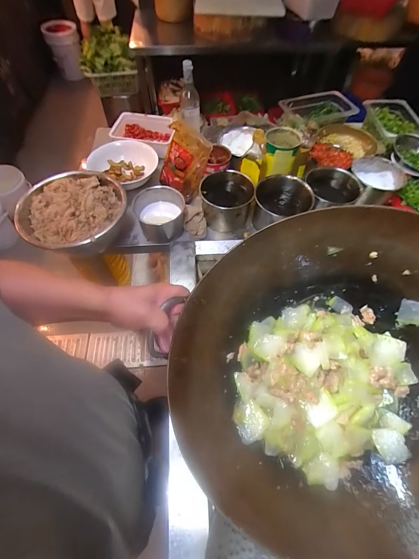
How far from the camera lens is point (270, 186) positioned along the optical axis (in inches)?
29.99

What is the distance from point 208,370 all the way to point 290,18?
5.630ft

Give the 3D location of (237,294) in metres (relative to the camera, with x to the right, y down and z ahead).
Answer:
(0.048, 0.026, 0.441)

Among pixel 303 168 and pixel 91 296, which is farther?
pixel 303 168

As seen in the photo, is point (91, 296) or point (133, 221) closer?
point (91, 296)

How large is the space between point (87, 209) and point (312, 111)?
2.889ft

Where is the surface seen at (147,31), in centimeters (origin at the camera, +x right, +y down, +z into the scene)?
(-34.7, -137.7, 146.4)

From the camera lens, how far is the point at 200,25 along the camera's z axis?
4.101ft

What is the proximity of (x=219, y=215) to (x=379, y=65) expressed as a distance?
2.215 metres

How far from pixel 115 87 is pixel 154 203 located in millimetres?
1341

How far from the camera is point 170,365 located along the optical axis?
1.286ft

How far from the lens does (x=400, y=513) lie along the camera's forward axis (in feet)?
1.264

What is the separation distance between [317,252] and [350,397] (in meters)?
0.245

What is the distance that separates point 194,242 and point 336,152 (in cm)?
54.2

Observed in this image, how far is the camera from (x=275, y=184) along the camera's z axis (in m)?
0.758

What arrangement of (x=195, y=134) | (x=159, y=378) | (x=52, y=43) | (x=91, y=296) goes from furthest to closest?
(x=52, y=43), (x=159, y=378), (x=195, y=134), (x=91, y=296)

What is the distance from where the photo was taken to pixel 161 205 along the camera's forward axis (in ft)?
2.495

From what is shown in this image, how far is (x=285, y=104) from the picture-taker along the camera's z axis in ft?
3.140

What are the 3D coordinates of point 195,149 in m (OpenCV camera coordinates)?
(-0.039, -0.357, 0.722)

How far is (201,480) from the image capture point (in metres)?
0.385

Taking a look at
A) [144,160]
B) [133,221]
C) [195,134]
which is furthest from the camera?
[144,160]

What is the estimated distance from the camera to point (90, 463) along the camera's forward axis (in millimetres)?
271
